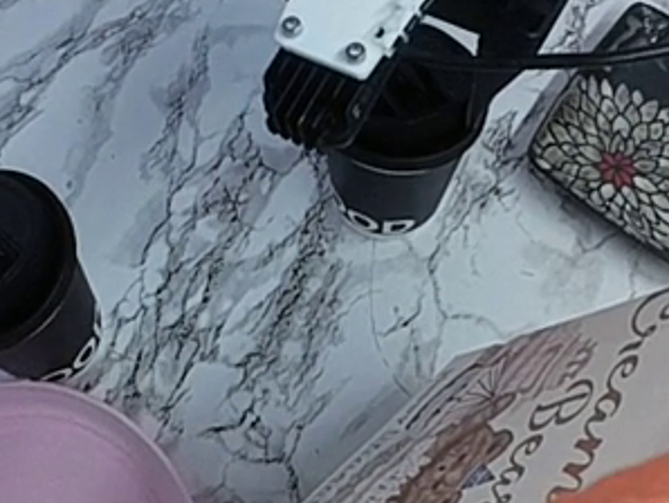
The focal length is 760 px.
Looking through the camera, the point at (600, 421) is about 6 in away.
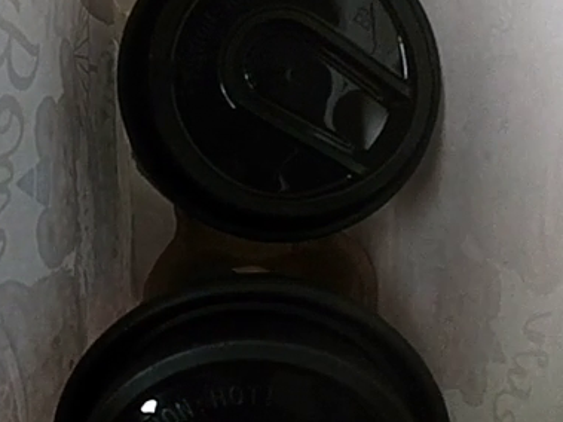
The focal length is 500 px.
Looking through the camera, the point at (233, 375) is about 3 in away.
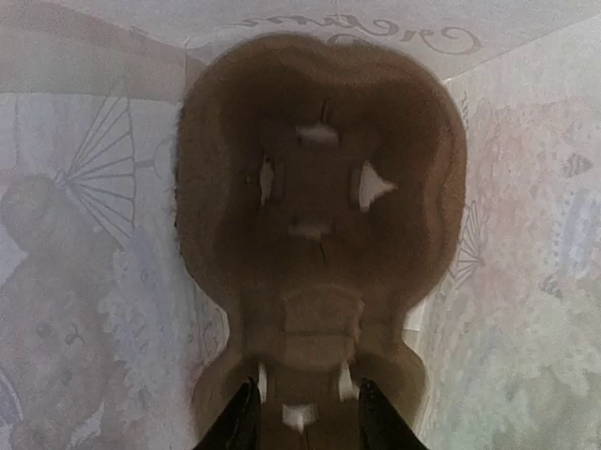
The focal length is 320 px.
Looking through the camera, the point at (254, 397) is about 3 in away.
